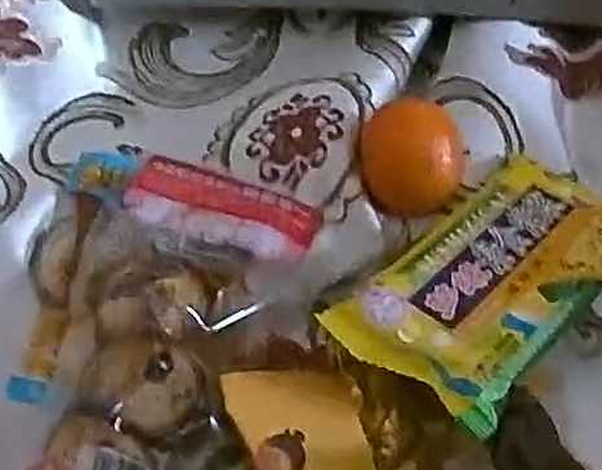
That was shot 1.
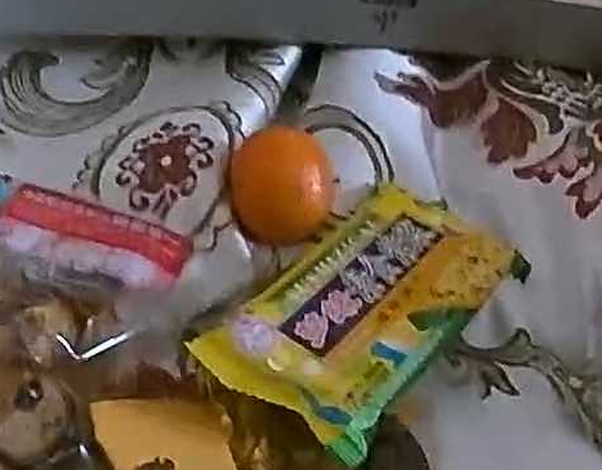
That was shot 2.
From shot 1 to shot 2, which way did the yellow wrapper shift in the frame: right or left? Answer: Left.
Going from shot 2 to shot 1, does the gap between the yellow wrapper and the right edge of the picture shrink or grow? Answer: Shrink.
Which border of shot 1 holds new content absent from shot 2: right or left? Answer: Left.
